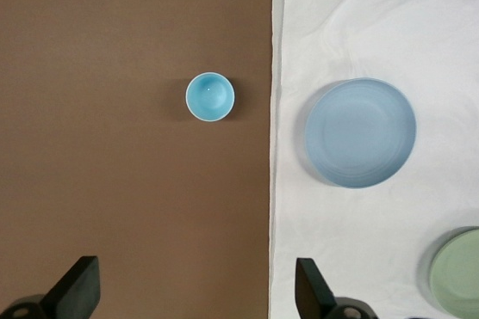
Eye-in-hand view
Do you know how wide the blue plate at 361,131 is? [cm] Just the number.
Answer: 21.2
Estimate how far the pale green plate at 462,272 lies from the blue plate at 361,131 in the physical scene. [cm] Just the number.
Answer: 35.7
